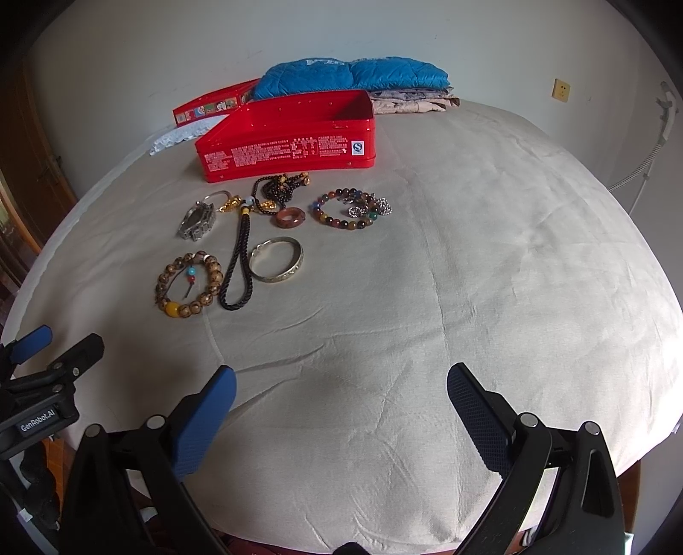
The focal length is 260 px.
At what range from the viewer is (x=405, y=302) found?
7.45 inches

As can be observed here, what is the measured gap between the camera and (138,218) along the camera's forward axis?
300 millimetres

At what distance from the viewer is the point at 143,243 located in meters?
0.260

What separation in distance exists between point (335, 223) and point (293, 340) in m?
0.120

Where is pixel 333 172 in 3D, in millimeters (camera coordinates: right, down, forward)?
(-11, -150, 310)

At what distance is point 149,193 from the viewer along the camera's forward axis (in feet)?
1.143

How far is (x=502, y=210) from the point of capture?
0.838ft

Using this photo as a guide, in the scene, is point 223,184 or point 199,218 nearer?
point 199,218

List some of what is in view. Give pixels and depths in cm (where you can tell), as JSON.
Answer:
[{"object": "brown stone ring", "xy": [290, 217]}, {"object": "multicoloured bead bracelet", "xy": [345, 211]}, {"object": "open red tin box", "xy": [290, 136], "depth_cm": 27.9}, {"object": "wooden bead bracelet", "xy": [190, 280]}, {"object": "metal watch", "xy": [197, 220], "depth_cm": 25.7}, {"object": "black cord necklace", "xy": [239, 265]}]

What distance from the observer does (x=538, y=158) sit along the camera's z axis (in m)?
0.366

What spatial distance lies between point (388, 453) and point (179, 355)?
163 mm

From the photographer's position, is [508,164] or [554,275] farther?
[508,164]

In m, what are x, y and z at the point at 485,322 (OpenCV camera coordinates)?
(0.107, 0.024, 0.174)

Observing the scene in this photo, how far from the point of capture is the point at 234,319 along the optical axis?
187mm

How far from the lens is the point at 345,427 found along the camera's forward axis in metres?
0.139

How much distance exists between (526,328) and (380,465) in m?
0.149

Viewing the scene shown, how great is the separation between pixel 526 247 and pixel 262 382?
10.67 inches

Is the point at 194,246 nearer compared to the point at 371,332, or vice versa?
the point at 371,332
